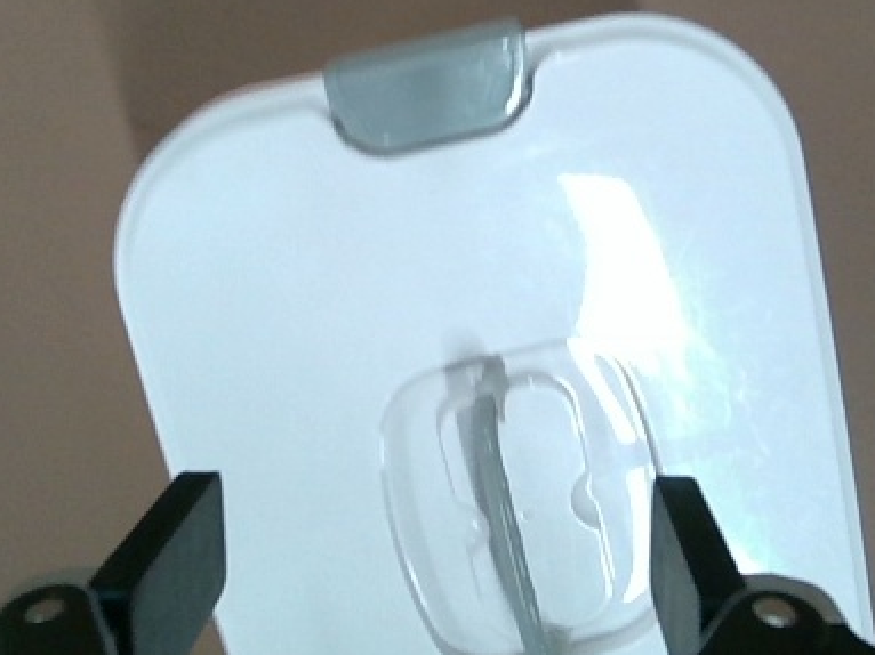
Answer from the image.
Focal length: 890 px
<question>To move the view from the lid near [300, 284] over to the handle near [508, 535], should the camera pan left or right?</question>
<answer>right</answer>
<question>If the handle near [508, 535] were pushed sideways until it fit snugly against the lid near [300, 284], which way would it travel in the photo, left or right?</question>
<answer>left</answer>
